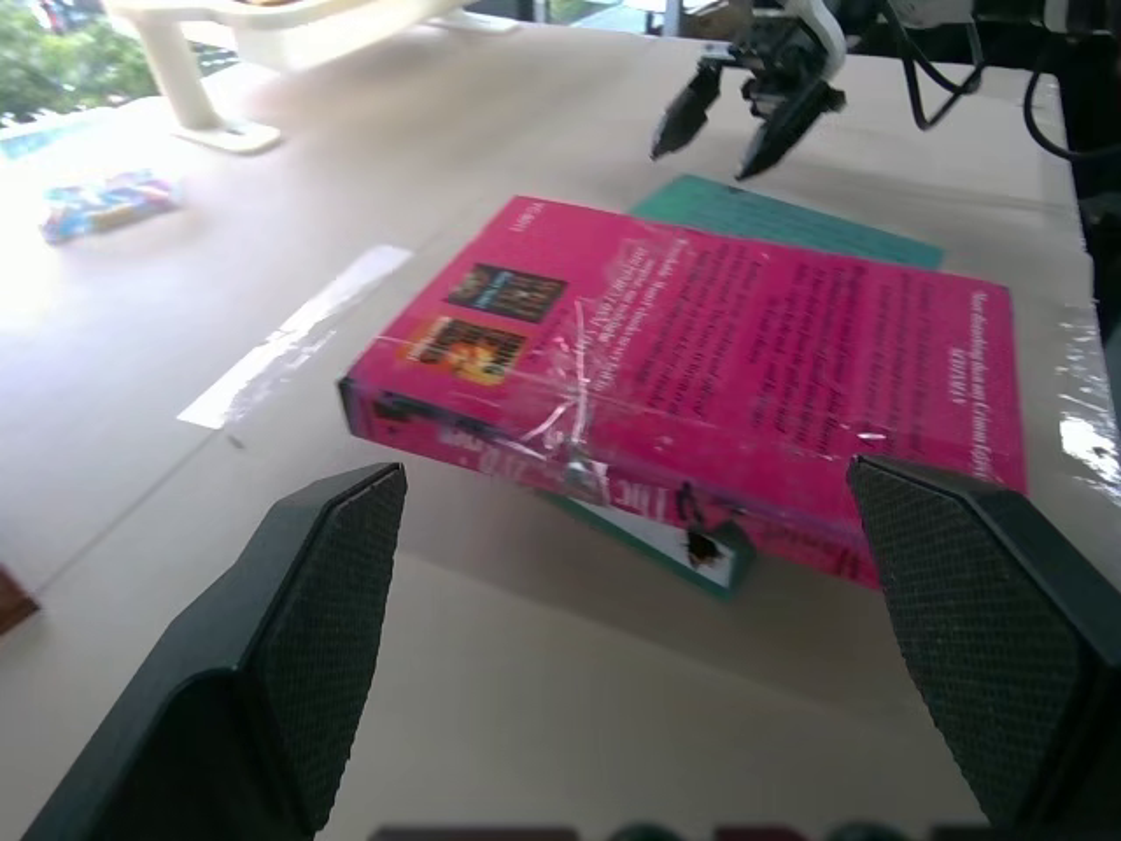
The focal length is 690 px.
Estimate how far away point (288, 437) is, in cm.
30.6
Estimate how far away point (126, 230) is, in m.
0.441
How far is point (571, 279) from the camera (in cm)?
27.9
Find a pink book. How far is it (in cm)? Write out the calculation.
Pixel: (683, 377)
Opposite edges: (385, 334), (1022, 450)
Apparent size = √((1022 − 385)² + (450 − 334)²) = 647 px
True size ≈ 21.6 cm
Depth = focal length × true size ÷ apparent size = 690 × 21.6 ÷ 647 = 23.0 cm
